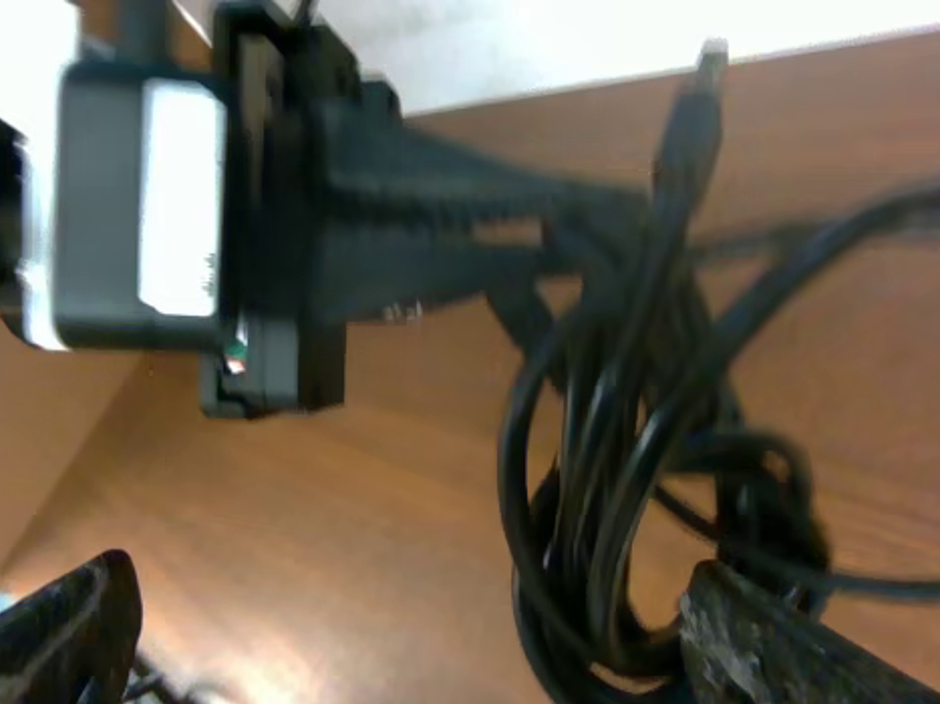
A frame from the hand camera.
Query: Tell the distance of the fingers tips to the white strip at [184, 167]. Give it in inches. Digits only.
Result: 2.9
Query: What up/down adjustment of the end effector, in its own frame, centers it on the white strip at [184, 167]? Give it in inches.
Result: 2.2 up
